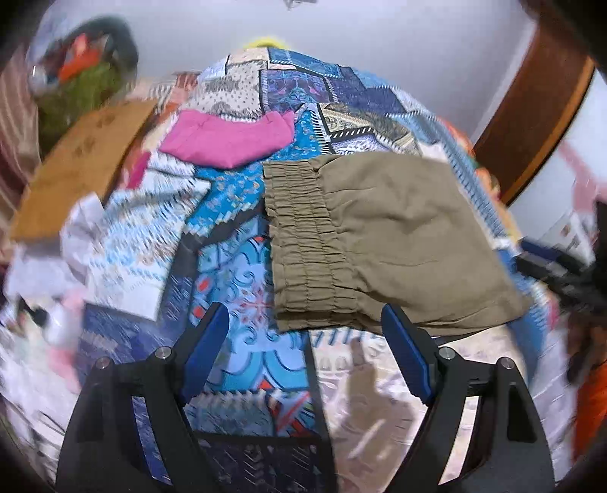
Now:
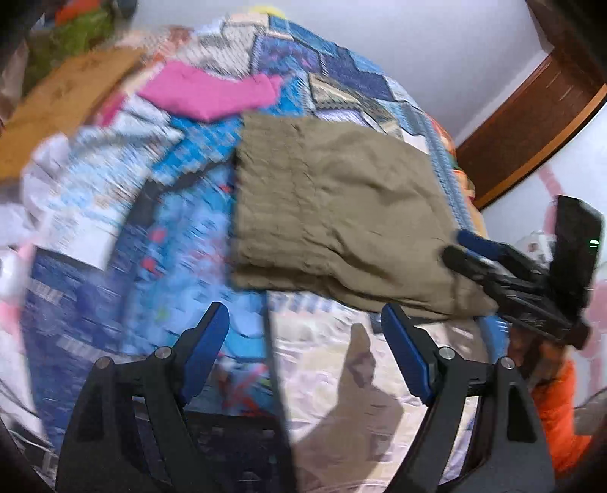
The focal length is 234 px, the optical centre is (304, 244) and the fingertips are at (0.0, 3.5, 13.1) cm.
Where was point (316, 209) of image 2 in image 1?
[340, 253]
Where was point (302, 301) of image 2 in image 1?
[339, 335]
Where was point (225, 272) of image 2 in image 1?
[267, 316]
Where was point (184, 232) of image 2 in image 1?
[227, 283]
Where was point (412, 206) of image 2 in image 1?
[435, 228]
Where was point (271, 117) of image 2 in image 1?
[289, 161]
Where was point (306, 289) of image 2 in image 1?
[342, 325]
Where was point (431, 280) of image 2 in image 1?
[457, 298]
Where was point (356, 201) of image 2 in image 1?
[378, 237]
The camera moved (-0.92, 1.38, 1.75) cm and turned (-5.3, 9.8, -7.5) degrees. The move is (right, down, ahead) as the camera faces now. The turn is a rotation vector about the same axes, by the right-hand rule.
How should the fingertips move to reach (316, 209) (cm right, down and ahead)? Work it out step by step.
Same point in image 1: (340, 253)
Lens distortion: small
Without the rotation = (340, 253) rotated by (5.3, -9.8, 7.5) degrees = (300, 233)
Parallax in y = 233 - 209 = 24 px
Pixels from centre = 233 - 244 = -11 px
Depth = (focal length * move down - pixels from centre * move ahead) / parallax = (234 * 1.38 - (-11) * 1.75) / 24 = (322.92 - (-19.25)) / 24 = 342.17 / 24 = 14.3 cm
Right of the camera = (x - centre x) * depth / focal length = (316 - 304) * 14.3 / 234 = 0.7 cm
Down from the camera = (y - centre y) * depth / focal length = (209 - 244) * 14.3 / 234 = -2.1 cm
From the fingertips = (right, down, depth) - fingertips = (0.7, -2.1, 14.3) - (0.0, 3.5, 13.1) = (0.7, -5.6, 1.2) cm
If I closed now, would that point be between the fingertips? no
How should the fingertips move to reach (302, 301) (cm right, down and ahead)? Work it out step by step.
Same point in image 1: (339, 335)
Lens distortion: small
Without the rotation = (339, 335) rotated by (5.3, -9.8, 7.5) degrees = (288, 311)
Parallax in x = 288 - 302 = -14 px
Pixels from centre = 288 - 304 = -16 px
Depth = (focal length * move right - pixels from centre * move ahead) / parallax = (234 * (-0.92) - (-16) * 1.75) / (-14) = (-215.28 - (-28)) / (-14) = -187.28 / (-14) = 13.4 cm
Right of the camera = (x - centre x) * depth / focal length = (302 - 304) * 13.4 / 234 = -0.1 cm
Down from the camera = (y - centre y) * depth / focal length = (301 - 244) * 13.4 / 234 = 3.3 cm
From the fingertips = (right, down, depth) - fingertips = (-0.1, 3.3, 13.4) - (0.0, 3.5, 13.1) = (-0.1, -0.2, 0.3) cm
If I closed now, would that point be between the fingertips? yes
